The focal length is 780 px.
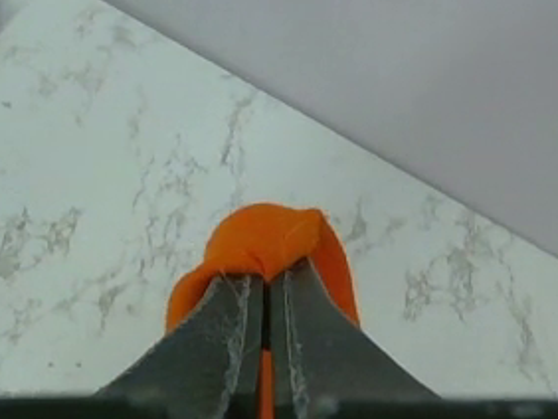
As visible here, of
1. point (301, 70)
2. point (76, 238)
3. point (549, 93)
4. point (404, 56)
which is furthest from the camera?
point (301, 70)

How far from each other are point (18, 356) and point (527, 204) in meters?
0.461

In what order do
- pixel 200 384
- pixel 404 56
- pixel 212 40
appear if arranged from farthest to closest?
1. pixel 212 40
2. pixel 404 56
3. pixel 200 384

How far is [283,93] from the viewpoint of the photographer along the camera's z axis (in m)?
0.801

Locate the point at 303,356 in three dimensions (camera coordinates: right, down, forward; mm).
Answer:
(3, 17, 90)

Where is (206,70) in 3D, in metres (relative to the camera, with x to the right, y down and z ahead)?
(-0.077, -0.150, 0.820)

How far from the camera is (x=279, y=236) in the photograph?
0.140m

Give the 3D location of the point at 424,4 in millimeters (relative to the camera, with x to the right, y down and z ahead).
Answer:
(115, -163, 603)

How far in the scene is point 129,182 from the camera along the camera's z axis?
741mm

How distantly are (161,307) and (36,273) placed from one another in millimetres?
115

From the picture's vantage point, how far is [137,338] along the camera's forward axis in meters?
0.663

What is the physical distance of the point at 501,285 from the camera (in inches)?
28.03

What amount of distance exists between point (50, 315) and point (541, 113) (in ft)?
1.446

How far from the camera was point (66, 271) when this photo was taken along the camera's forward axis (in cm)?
69.0

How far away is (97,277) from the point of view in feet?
2.260

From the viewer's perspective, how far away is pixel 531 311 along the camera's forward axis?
0.701m

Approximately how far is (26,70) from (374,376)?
789mm

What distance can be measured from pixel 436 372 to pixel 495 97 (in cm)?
23.6

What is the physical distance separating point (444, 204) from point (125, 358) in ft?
1.085

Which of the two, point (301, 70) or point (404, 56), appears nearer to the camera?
point (404, 56)

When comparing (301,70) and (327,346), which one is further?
(301,70)

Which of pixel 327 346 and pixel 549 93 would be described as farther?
pixel 549 93

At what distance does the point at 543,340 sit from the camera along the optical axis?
0.687m
